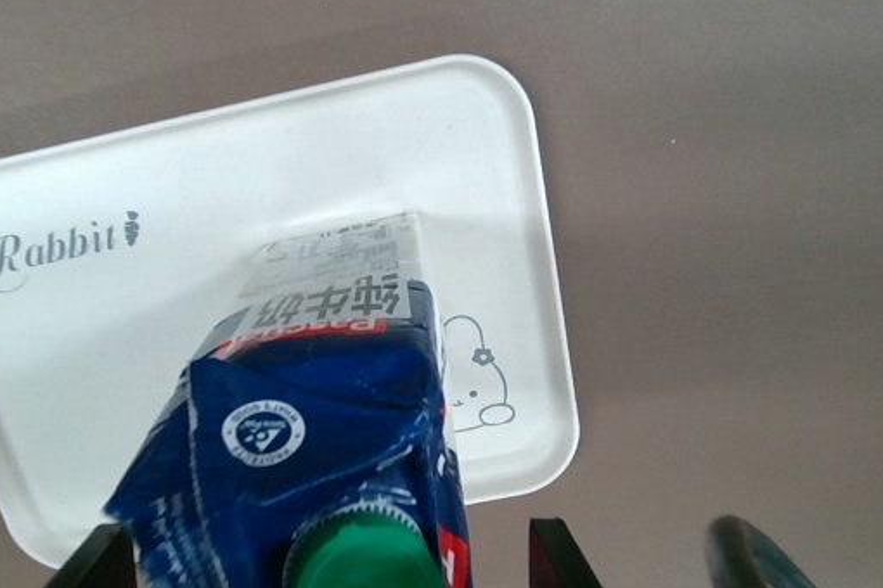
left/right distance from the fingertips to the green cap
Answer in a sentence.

The horizontal offset in the image from the tool tip to the green cap is 0.8 centimetres to the right.

